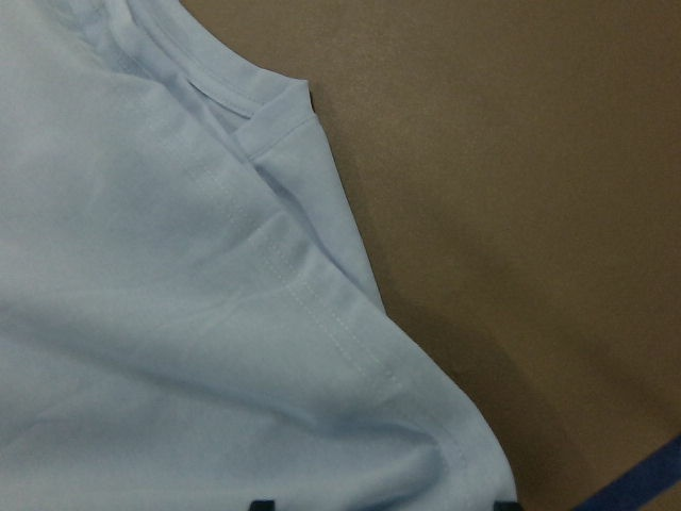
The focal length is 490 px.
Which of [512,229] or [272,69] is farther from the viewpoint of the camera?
[272,69]

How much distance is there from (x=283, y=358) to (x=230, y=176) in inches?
3.28

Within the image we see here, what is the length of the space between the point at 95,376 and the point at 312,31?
0.592 ft

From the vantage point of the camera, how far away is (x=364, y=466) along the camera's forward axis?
0.558 feet

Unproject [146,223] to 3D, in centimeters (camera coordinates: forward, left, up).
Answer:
(21.8, 8.7, 1.4)

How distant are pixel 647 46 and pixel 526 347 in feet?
0.42

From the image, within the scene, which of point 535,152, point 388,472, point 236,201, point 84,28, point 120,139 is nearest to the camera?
point 388,472

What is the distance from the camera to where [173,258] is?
21.1cm

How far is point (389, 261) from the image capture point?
0.630 feet

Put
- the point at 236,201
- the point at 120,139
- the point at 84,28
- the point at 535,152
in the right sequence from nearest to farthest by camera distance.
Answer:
1. the point at 535,152
2. the point at 236,201
3. the point at 120,139
4. the point at 84,28

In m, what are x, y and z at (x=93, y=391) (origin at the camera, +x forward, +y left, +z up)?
(0.203, 0.103, -0.057)

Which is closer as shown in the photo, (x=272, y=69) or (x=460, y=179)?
(x=460, y=179)

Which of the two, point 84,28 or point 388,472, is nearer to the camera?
point 388,472

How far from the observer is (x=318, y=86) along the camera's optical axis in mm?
221

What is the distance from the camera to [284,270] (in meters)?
0.20

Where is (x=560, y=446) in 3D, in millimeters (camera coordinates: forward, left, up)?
(162, -72, -64)

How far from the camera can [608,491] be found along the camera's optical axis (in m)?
0.16

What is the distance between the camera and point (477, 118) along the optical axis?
0.20 m

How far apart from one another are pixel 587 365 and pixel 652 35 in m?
0.13

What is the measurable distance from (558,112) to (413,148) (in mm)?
57

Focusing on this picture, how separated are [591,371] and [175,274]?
164 mm

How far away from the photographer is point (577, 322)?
17.1 centimetres

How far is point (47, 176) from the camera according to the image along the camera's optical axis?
23.8cm
